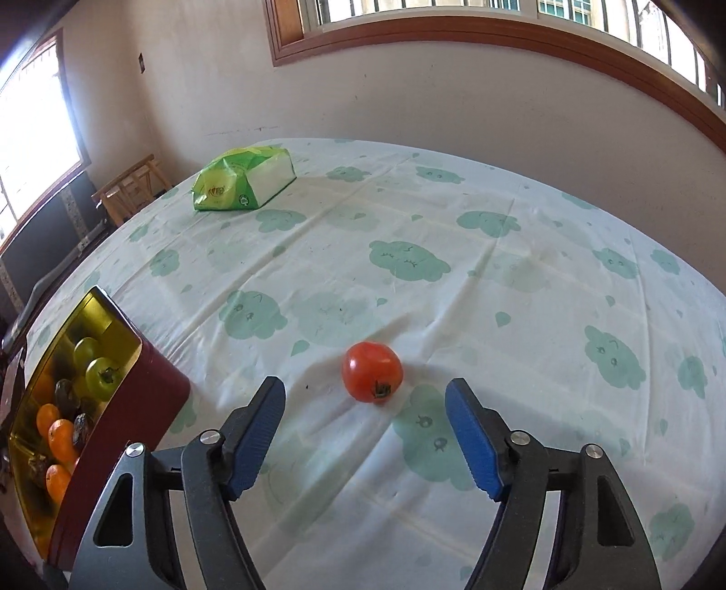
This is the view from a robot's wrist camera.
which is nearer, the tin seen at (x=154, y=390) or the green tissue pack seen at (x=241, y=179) It's the tin.
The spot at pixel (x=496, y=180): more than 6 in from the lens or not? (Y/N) Y
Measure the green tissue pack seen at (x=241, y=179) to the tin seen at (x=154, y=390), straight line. The distance is about 259 mm.
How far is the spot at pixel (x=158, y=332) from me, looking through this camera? 202 mm.
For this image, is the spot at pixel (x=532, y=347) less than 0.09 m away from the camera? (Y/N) N
